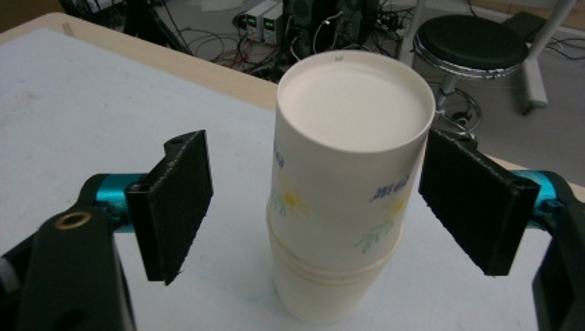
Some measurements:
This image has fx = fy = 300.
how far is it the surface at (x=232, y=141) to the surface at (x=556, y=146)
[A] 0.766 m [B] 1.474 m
[B]
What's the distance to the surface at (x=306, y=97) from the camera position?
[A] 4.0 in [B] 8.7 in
[A]
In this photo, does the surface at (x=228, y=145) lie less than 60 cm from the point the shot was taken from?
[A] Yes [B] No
[A]
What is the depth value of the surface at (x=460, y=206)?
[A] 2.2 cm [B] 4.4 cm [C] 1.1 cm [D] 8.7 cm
[D]
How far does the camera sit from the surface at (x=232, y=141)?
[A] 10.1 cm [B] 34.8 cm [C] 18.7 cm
[B]
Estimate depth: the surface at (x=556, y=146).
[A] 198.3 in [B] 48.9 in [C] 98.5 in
[B]
